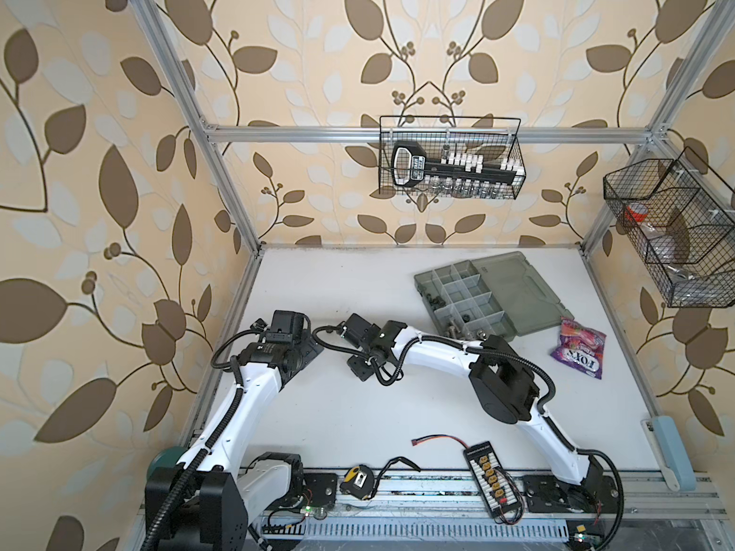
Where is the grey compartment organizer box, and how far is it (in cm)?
(506, 291), 109.0 cm
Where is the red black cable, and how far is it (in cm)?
(418, 439), 82.7 cm
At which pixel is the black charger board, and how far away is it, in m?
(482, 458), 0.779 m
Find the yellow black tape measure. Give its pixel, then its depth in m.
(358, 476), 0.750 m
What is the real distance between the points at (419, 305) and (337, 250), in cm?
36.5
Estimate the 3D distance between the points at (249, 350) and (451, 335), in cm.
56.0
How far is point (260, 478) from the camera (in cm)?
56.9
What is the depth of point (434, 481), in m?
0.773
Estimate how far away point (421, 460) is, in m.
0.802
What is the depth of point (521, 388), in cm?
58.5
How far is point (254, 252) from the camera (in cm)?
126.8
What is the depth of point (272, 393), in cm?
55.5
